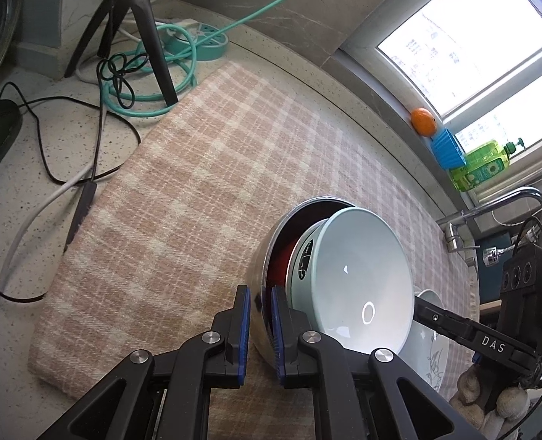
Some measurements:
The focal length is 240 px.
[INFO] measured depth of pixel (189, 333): 15.5 cm.
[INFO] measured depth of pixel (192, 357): 6.4 cm.
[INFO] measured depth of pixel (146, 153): 18.2 cm.
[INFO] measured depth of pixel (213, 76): 25.3 cm.
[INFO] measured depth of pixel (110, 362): 11.6 cm.
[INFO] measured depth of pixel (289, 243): 14.6 cm.
